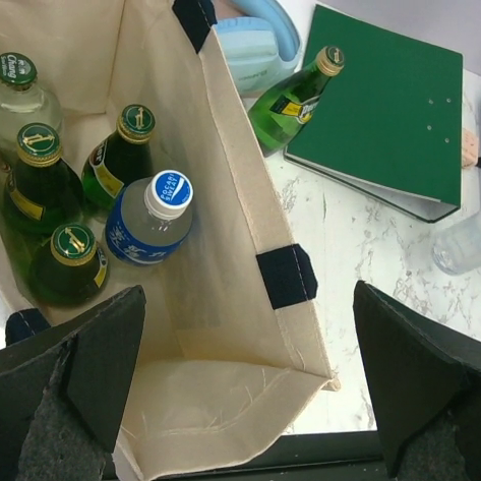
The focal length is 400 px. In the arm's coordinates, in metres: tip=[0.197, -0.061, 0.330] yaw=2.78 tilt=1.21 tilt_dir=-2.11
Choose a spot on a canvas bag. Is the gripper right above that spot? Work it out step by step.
Canvas bag: pixel (231, 365)
Spot straight below the gripper: (125, 341)
Error right in the picture ≈ 0.052 m
Error up in the picture ≈ -0.025 m
Picture right, in the arm's axes = (cos(yaw), sin(yaw)) = (cos(2.78), sin(2.78)) = (-0.935, 0.354)
Picture up, in the arm's axes = (-sin(yaw), cos(yaw)) = (-0.354, -0.935)
Move = error right · picture right + error up · picture up = 0.052 · (-0.935, 0.354) + (-0.025) · (-0.354, -0.935) = (-0.040, 0.042) m
New position = tip + move = (0.197, -0.061) + (-0.040, 0.042) = (0.157, -0.019) m
Length of the move = √((-0.040)² + 0.042²) = 0.058 m
Lined up (within 0.02 m)? 0.058 ≥ 0.02, so no
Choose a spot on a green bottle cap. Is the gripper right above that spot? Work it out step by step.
Green bottle cap: pixel (14, 68)
Spot straight below the gripper: (125, 341)
Error right in the picture ≈ -0.117 m
Error up in the picture ≈ 0.180 m
Picture right, in the arm's axes = (cos(yaw), sin(yaw)) = (cos(2.78), sin(2.78)) = (-0.935, 0.354)
Picture up, in the arm's axes = (-sin(yaw), cos(yaw)) = (-0.354, -0.935)
Move = error right · picture right + error up · picture up = -0.117 · (-0.935, 0.354) + 0.180 · (-0.354, -0.935) = (0.046, -0.210) m
New position = tip + move = (0.197, -0.061) + (0.046, -0.210) = (0.243, -0.271) m
Length of the move = √(0.046² + (-0.210)²) = 0.215 m
Lined up (within 0.02 m)? 0.215 ≥ 0.02, so no
